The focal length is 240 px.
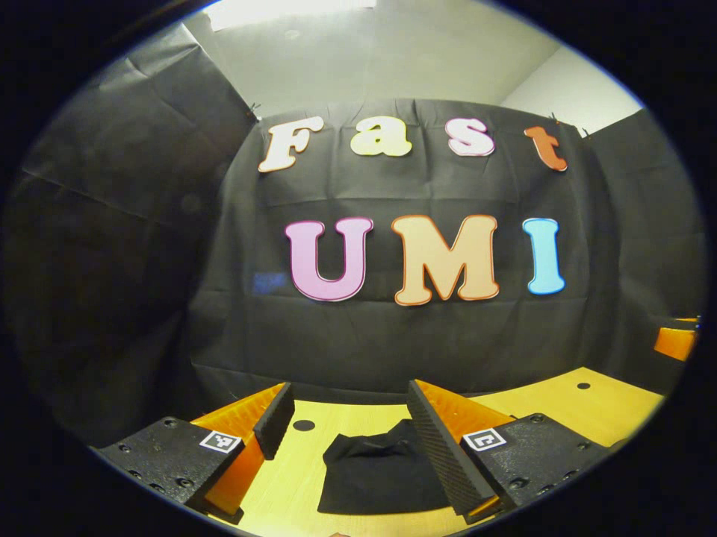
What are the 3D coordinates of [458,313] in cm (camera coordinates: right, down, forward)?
(29.5, 15.0, 64.4)

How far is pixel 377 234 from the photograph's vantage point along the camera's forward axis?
2.337 ft

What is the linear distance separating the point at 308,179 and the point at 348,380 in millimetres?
800

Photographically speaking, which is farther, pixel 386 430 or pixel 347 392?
pixel 347 392

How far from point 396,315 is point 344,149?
0.688 m

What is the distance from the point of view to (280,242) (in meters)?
0.776

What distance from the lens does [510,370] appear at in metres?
0.592

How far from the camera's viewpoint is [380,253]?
2.307ft

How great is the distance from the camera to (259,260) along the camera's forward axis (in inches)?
30.80

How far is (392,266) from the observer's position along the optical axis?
692 millimetres

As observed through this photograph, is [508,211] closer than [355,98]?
Yes

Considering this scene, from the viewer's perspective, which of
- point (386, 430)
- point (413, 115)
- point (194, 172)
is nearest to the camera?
point (386, 430)

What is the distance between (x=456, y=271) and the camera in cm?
65.1

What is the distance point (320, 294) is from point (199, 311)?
47.3 cm

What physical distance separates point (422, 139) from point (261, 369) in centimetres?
110.6

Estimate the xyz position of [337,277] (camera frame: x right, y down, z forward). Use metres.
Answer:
(-0.066, 0.033, 0.729)

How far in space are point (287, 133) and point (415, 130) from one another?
21.06 inches

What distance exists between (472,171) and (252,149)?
882 millimetres

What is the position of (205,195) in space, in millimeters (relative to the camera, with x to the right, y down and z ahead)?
(-558, -306, 693)

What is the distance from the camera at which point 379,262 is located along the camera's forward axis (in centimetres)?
70.1

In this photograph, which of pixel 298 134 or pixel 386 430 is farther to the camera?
pixel 298 134

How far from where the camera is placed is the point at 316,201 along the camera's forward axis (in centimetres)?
77.0

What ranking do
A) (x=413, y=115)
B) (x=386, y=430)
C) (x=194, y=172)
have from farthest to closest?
(x=413, y=115), (x=194, y=172), (x=386, y=430)
